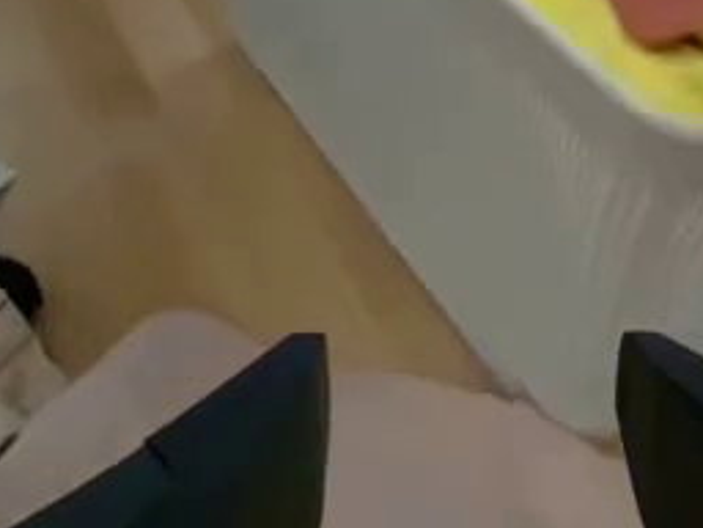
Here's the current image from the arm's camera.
Query: Could you figure out which of the bin at (462,185) and the surface at (693,141) is farther away?
Result: the bin at (462,185)
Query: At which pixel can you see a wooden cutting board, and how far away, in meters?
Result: can't see any wooden cutting board
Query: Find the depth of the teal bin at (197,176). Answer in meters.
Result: not in view
Query: how far away is the surface at (102,119) from the camera in this shot
Answer in meters.
Result: approximately 0.505 m
